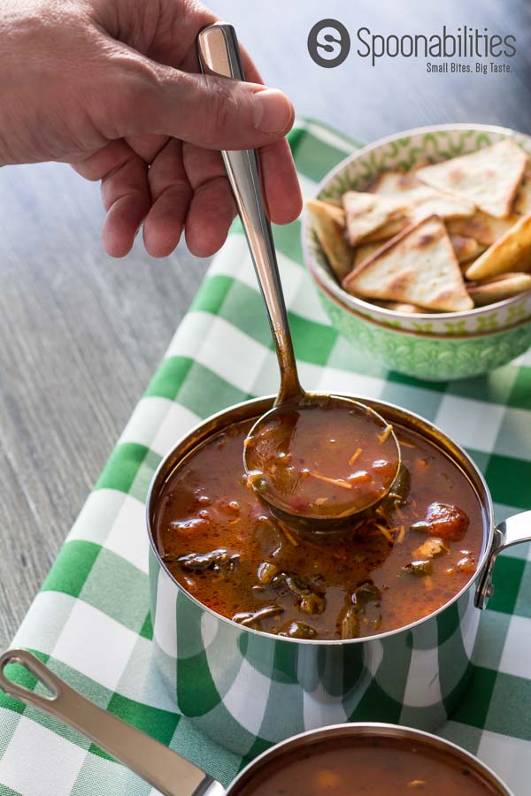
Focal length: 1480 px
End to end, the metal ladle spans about 22.8 cm.
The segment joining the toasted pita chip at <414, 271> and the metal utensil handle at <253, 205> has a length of 13.3 cm.
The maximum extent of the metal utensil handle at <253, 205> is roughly 16.8 cm.
